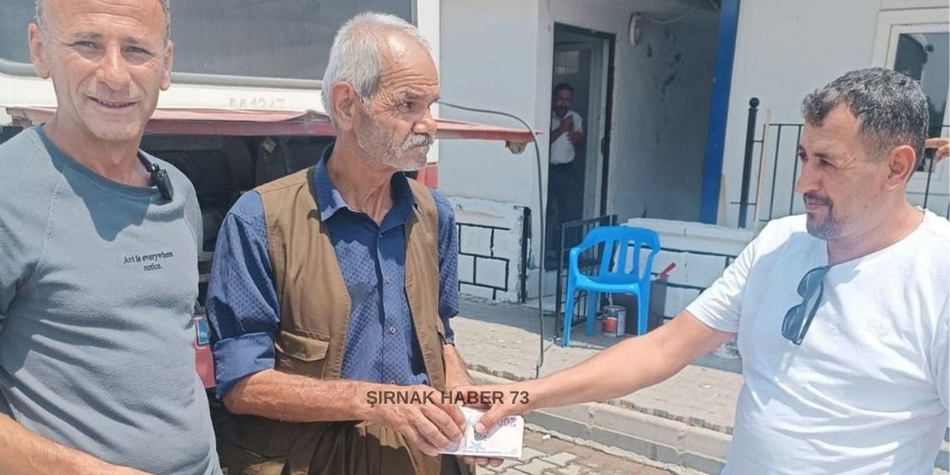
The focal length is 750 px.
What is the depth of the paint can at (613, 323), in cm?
568.0
